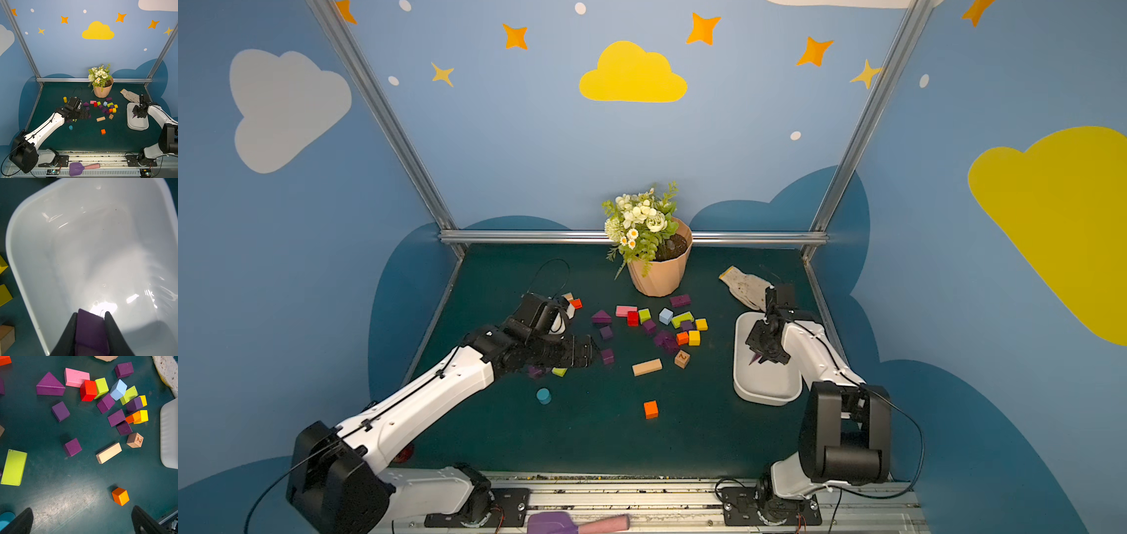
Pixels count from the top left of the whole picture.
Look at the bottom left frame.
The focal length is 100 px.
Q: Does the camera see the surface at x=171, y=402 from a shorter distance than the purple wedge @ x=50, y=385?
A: No.
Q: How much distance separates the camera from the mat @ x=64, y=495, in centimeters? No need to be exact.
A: Looks like 22cm.
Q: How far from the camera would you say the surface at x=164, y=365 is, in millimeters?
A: 407mm or so.
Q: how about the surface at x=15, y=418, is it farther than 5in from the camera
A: Yes.
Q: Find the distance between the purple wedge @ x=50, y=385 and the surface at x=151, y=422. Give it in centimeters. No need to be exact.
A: Estimated: 34cm.
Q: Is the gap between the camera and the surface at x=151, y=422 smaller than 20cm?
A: No.
